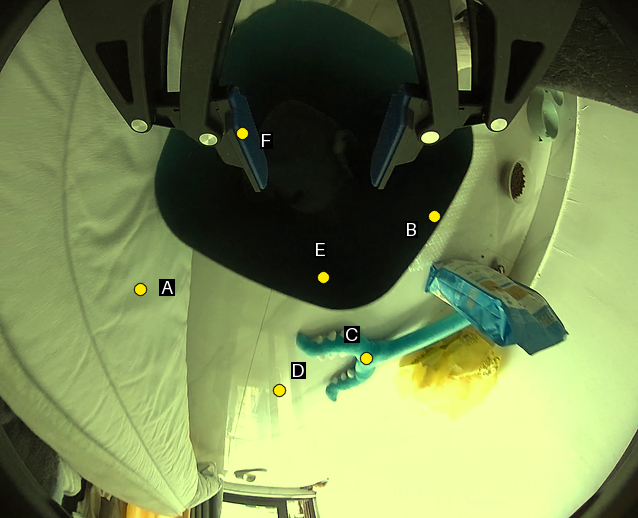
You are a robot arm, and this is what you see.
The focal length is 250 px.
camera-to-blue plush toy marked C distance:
567 millimetres
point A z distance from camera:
145 millimetres
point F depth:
79 millimetres
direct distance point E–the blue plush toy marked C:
443 millimetres
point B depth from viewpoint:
194 millimetres
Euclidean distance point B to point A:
244 millimetres
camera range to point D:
642 millimetres
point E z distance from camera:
220 millimetres
